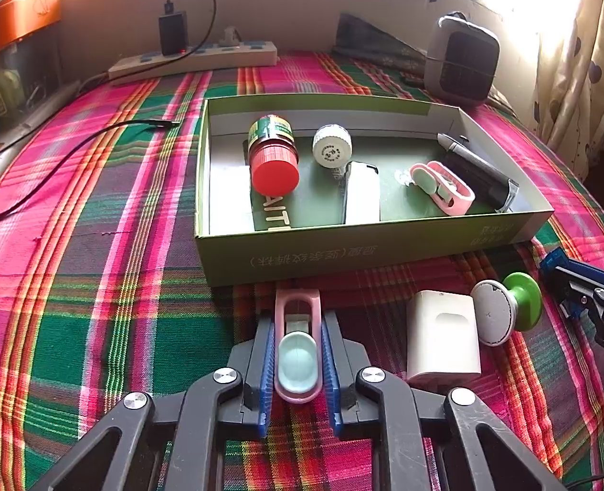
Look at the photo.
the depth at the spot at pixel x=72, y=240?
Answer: Around 0.15 m.
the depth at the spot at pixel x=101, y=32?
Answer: Around 0.32 m.
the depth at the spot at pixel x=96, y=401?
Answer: Around 0.09 m.
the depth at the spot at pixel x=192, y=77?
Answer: Around 0.33 m.
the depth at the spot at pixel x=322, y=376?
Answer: Around 0.10 m.
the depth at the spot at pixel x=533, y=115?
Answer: Around 0.44 m.
